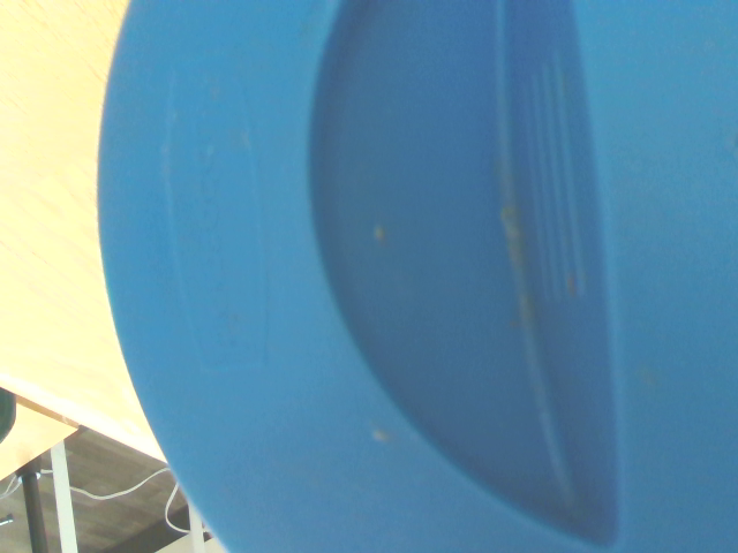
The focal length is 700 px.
Question: Judging by depth only, is pixel x=53, y=175 nearer to the viewer than pixel x=13, y=360? Return a boolean.
Answer: True

Question: Judging by depth only, is pixel x=54, y=251 nearer to the viewer than pixel x=51, y=86? Return a boolean.
Answer: False

Question: Judging by depth only, is pixel x=10, y=270 nearer to the viewer than pixel x=92, y=108? Return a boolean.
Answer: False

Question: If you stretched a string from pixel x=54, y=251 straight to pixel x=10, y=270, how long would it be (centimeters)?
Answer: 2.4

Question: If you stretched a string from pixel x=53, y=175 straight to pixel x=90, y=130, how long would it be (centimeters)?
Answer: 3.1

Question: I'd like the distance from the camera to pixel x=90, y=130. Give it in centimeters.
Answer: 33.4

Question: Please give distance of pixel x=13, y=360 from pixel x=92, y=108. Give it in centimeters.
Answer: 19.4

